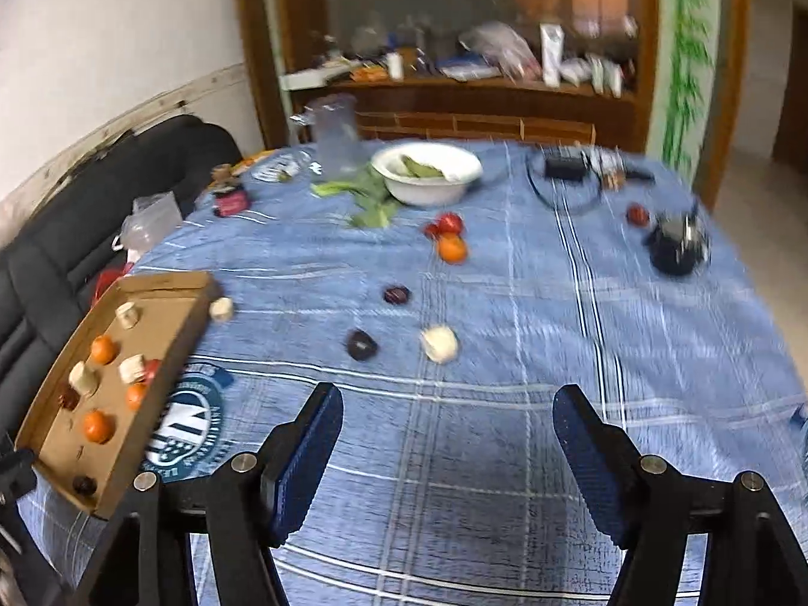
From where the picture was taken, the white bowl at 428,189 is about 18.8 inches away.
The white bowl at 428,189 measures 5.7 inches across.
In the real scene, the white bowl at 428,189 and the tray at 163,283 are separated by 14.9 inches, point to point.
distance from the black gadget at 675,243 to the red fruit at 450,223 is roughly 10.5 inches
